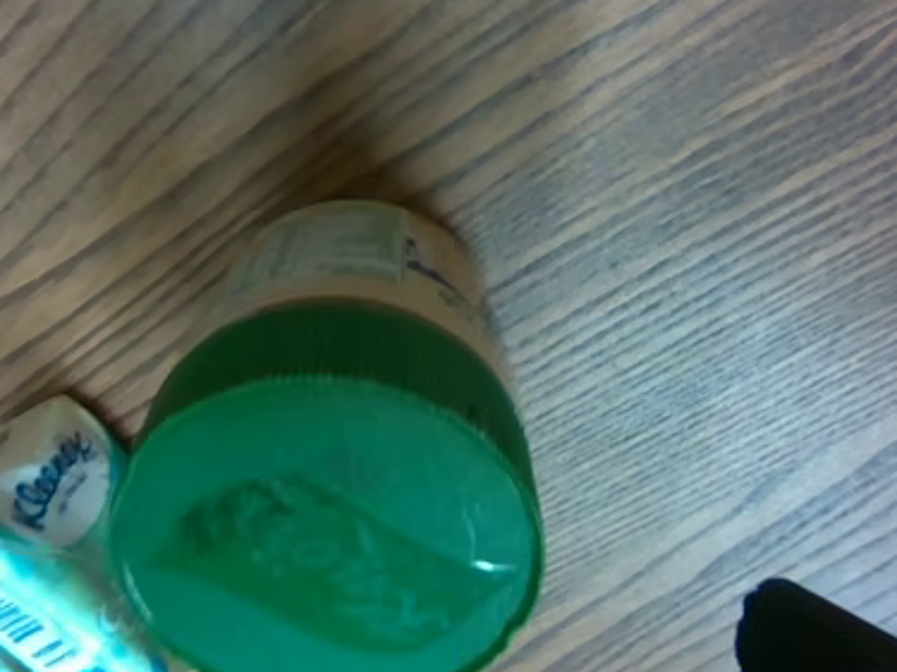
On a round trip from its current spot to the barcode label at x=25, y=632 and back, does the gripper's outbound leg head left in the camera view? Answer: yes
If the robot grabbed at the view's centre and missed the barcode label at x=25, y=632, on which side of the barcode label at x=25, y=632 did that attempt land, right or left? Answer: right
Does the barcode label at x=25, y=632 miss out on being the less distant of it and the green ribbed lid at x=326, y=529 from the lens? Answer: yes
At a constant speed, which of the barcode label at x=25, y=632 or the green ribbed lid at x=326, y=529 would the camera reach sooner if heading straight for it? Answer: the green ribbed lid
